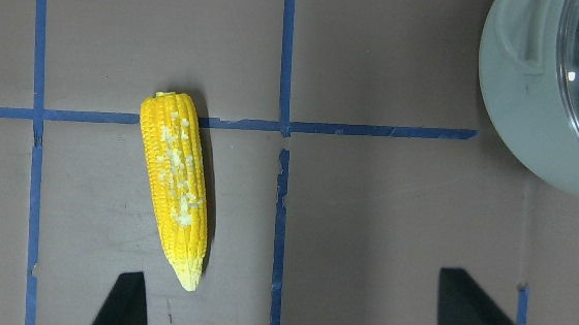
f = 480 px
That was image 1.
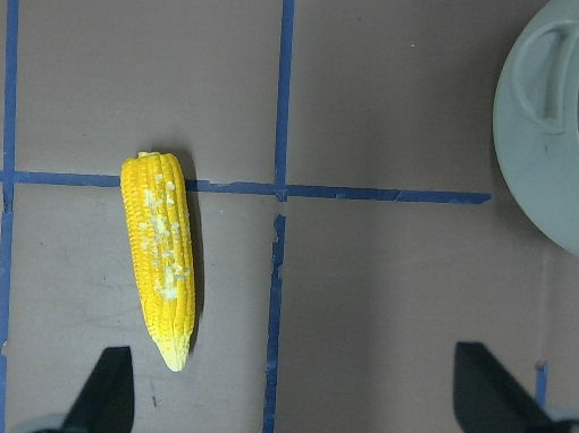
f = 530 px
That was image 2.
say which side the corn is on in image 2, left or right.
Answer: left
